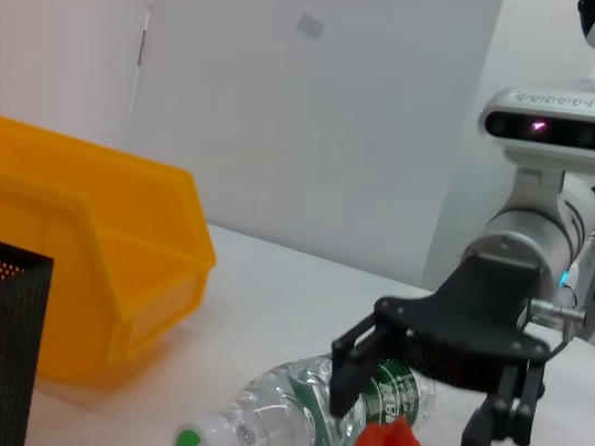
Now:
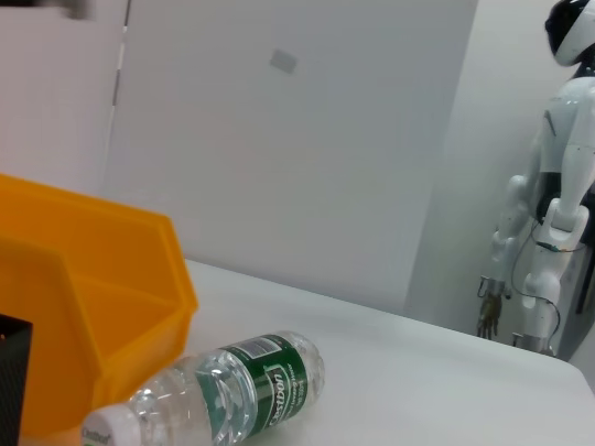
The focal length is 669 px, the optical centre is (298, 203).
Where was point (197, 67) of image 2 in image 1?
[223, 29]
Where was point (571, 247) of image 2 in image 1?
[593, 231]
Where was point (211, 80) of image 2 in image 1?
[236, 43]
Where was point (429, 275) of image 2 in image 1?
[446, 256]
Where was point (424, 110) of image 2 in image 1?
[451, 80]
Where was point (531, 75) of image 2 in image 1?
[561, 56]
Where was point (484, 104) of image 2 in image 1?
[511, 84]
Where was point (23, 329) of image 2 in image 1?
[44, 264]
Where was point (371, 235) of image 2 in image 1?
[391, 205]
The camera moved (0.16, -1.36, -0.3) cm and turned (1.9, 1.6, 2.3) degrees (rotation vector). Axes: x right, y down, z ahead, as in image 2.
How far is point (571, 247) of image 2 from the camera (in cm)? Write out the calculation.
Same point in image 1: (593, 231)
Lens distortion: small
With the camera's turn undone = (593, 231) rotated by (-1.9, -1.6, -2.3) degrees = (573, 241)
Shift in y = 241 - 247 = -6 px, too small to triangulate
Estimated depth ≈ 175.4 cm
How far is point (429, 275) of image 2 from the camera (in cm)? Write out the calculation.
Same point in image 1: (446, 256)
Lens distortion: small
With the camera's turn undone = (446, 256) rotated by (-1.9, -1.6, -2.3) degrees = (429, 272)
Shift in y = 272 - 275 = -3 px, too small to triangulate
Estimated depth ≈ 247.8 cm
